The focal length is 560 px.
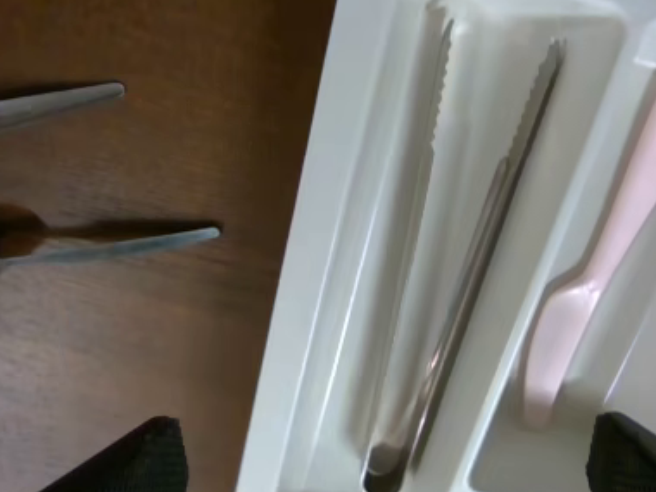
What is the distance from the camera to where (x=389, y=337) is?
269 millimetres

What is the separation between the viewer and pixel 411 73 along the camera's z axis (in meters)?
0.225

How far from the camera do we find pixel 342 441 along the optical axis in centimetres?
29.6

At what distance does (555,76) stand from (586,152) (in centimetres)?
4.2

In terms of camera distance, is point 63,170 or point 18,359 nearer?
point 63,170

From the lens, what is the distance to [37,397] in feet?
1.042

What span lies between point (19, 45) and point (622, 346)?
297 millimetres

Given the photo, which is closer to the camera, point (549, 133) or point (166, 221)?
point (549, 133)

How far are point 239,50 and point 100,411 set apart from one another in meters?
0.205

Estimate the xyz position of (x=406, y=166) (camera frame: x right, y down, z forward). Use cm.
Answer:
(3.4, -3.4, 23.9)

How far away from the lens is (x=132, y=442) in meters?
0.085

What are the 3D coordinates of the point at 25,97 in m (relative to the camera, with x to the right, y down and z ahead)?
(-0.129, -0.064, 0.256)

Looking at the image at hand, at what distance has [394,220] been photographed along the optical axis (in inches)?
9.77

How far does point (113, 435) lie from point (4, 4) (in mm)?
217

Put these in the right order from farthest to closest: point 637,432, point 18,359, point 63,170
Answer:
point 18,359 > point 63,170 > point 637,432

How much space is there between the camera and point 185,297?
28.1 centimetres

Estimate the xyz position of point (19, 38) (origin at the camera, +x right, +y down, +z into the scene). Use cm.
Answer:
(-12.8, -8.7, 24.9)

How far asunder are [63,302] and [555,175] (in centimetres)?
24.0

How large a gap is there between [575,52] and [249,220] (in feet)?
0.503

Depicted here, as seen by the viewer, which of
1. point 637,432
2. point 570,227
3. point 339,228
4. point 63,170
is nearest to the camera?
point 637,432

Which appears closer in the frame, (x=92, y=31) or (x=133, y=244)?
(x=92, y=31)

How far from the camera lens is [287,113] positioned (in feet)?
0.790

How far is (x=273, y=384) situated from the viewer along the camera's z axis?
0.759 ft
